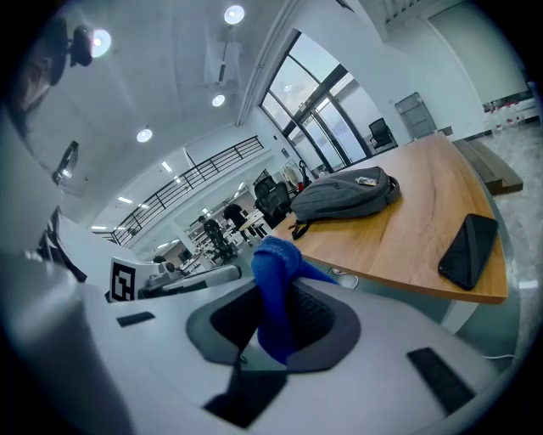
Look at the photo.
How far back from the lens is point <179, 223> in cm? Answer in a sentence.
It's about 462.4 cm away.
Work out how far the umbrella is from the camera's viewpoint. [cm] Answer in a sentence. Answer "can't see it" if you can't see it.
can't see it
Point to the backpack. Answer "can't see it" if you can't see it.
<343, 194>
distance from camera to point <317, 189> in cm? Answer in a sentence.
The camera is 51.9 cm from point <317, 189>.
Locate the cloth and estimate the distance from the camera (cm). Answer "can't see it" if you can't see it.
<275, 290>, 9.1 cm
